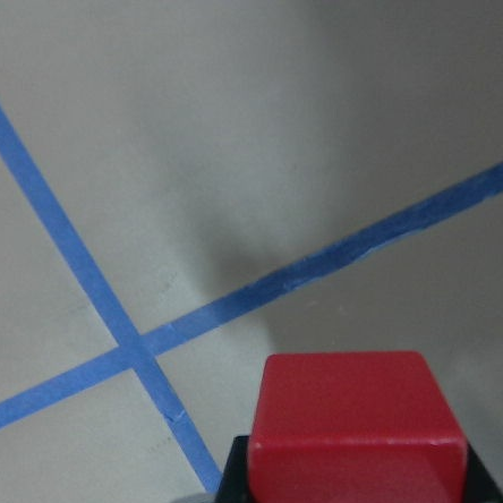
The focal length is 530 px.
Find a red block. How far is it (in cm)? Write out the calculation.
Pixel: (357, 444)
Endpoints: (249, 448), (466, 448)
Size in pixels = 466 - 249 = 217 px
True size: about 4.8 cm
Distance = focal length * true size / size in pixels = 530 * 4.8 / 217 = 11.7 cm
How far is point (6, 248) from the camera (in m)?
0.19
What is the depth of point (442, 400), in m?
0.13
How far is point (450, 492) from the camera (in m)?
0.12
